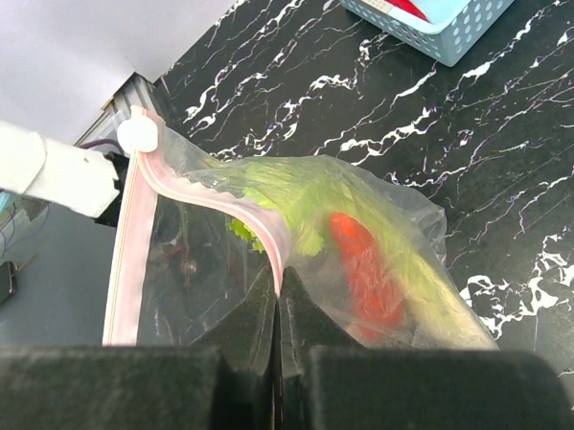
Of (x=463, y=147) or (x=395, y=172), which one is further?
(x=395, y=172)

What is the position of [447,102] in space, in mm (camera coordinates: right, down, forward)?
(179, -124, 463)

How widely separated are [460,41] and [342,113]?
0.15m

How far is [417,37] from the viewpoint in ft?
1.52

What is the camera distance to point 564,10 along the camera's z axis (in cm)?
43.0

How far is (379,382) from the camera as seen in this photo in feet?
0.10

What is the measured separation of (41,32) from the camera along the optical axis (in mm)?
624

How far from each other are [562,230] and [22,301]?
83.8 cm

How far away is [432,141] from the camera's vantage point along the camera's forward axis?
461mm

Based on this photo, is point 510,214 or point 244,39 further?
point 244,39

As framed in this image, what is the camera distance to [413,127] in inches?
18.72

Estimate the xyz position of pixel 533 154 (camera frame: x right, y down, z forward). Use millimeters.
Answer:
(241, -59, 408)

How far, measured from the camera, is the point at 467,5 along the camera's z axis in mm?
402

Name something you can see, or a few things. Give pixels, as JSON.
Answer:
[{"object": "zipper", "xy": [207, 199]}]

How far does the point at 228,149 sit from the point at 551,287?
428mm

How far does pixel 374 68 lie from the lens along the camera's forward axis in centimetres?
52.1

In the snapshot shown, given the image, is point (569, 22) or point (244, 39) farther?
point (244, 39)

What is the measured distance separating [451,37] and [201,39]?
0.43 m
